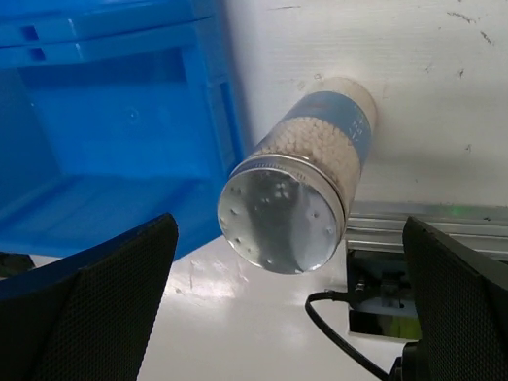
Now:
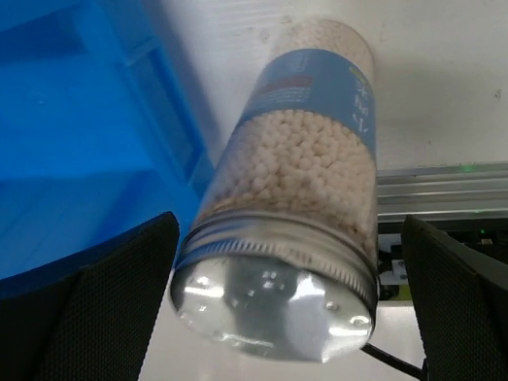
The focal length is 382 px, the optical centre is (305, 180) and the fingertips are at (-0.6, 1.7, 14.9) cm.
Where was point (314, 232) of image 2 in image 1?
[310, 169]
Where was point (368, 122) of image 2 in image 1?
[360, 138]
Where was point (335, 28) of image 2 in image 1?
[351, 85]
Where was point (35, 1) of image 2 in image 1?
[168, 39]
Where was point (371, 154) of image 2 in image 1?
[358, 155]
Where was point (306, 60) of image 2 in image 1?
[325, 96]
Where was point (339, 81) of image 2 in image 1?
[345, 110]
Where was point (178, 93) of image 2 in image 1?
[234, 115]
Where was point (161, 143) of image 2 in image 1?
[216, 146]
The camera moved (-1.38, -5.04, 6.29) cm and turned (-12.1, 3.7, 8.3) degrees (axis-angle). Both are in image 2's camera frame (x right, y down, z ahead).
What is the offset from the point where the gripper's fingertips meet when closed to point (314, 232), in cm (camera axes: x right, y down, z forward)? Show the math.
Same point in image 1: (310, 169)
Lens distortion: small
With the camera's turn undone = (310, 169) rotated by (12.1, -3.7, -8.3) degrees = (277, 88)
Disparity in y = 88 − 232 = -144 px
Pixels from centre = 88 − 180 = -92 px
Depth = (focal length × move down − pixels from centre × move ahead) ÷ disparity = (382 × (-5.04) − (-92) × 6.29) ÷ (-144) = (-1925.28 − (-578.68)) ÷ (-144) = -1346.6 ÷ (-144) = 9.4 cm
Right of the camera = (x − centre x) × depth ÷ focal length = (314 − 305) × 9.4 ÷ 382 = 0.2 cm
Down from the camera = (y − centre y) × depth ÷ focal length = (232 − 180) × 9.4 ÷ 382 = 1.3 cm
Offset = (right, down, depth) − fingertips = (0.2, 1.3, 9.4) − (-0.6, 1.7, 14.9) = (0.8, -0.4, -5.5) cm
Would closing now pinch that exact spot? no
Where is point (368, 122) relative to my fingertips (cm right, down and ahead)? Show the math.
Same point in image 1: (360, 138)
Lens distortion: small
With the camera's turn undone = (360, 138) rotated by (12.1, -3.7, -8.3) degrees = (324, 48)
Disparity in y = 48 − 122 = -74 px
Pixels from centre = 48 − 180 = -132 px
Depth = (focal length × move down − pixels from centre × move ahead) ÷ disparity = (382 × (-5.04) − (-132) × 6.29) ÷ (-74) = (-1925.28 − (-830.28)) ÷ (-74) = -1095 ÷ (-74) = 14.8 cm
Right of the camera = (x − centre x) × depth ÷ focal length = (368 − 305) × 14.8 ÷ 382 = 2.4 cm
Down from the camera = (y − centre y) × depth ÷ focal length = (122 − 180) × 14.8 ÷ 382 = -2.2 cm
Offset = (right, down, depth) − fingertips = (2.4, -2.2, 14.8) − (-0.6, 1.7, 14.9) = (3.0, -3.9, -0.1) cm
Would closing now pinch that exact spot? no
